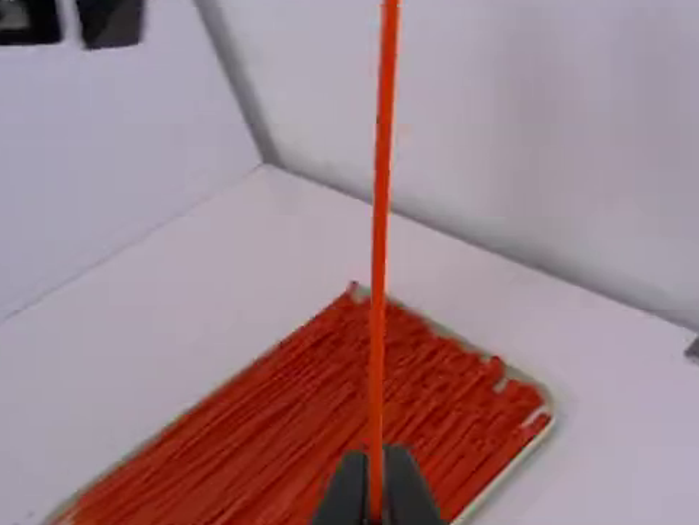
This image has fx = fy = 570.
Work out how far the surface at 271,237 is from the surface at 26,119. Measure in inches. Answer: approx 13.3 in
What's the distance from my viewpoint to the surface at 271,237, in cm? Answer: The surface at 271,237 sits about 76.2 cm away.
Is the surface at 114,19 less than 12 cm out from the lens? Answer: no
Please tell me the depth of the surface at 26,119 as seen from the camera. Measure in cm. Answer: It's roughly 73.2 cm from the lens.
